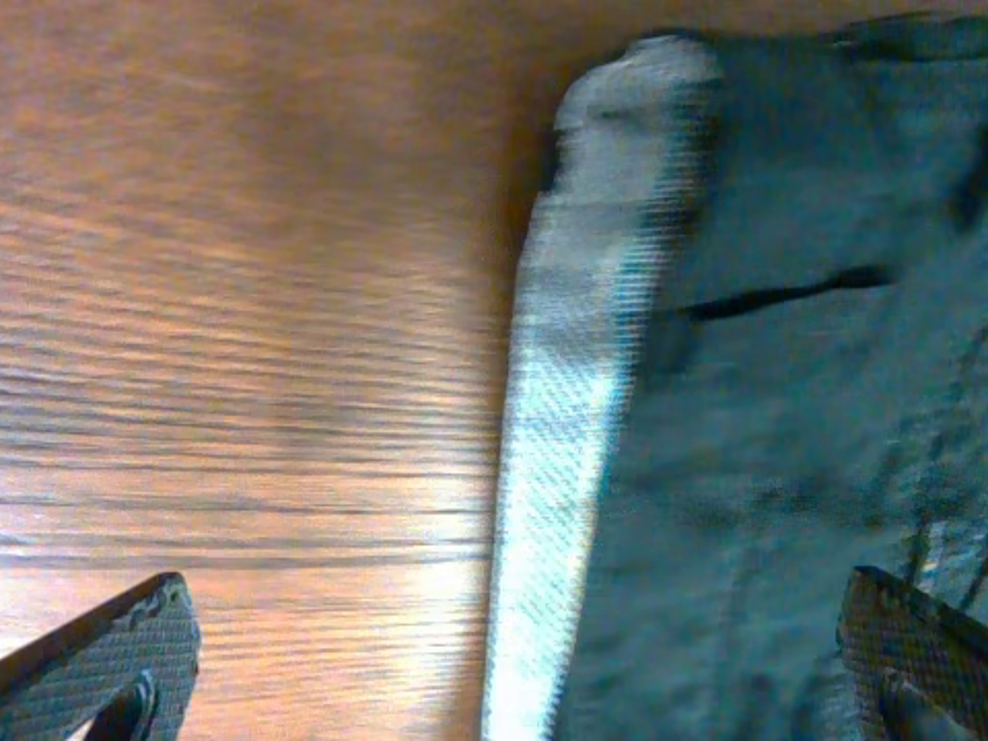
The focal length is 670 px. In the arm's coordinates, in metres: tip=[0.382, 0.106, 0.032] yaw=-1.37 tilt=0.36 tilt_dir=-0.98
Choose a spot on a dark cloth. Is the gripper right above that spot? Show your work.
Dark cloth: at (902, 412)
Where the gripper would land: (443, 466)
Offset right in the picture ~ 0.118 m
Offset up in the picture ~ -0.001 m
Picture right, in the arm's axes = (cos(yaw), sin(yaw)) = (cos(-1.37), sin(-1.37)) = (0.199, -0.980)
Picture up, in the arm's axes = (-sin(yaw), cos(yaw)) = (0.980, 0.199)
Move = offset right * picture right + offset up * picture up = 0.118 * (0.199, -0.980) + (-0.001) * (0.980, 0.199) = (0.023, -0.116) m
Goal = tip + move = (0.382, 0.106) + (0.023, -0.116) = (0.405, -0.010) m
Length of the move = sqrt(0.023**2 + (-0.116)**2) = 0.118 m
Lined up (within 0.02 m)? 0.118 >= 0.02, so no
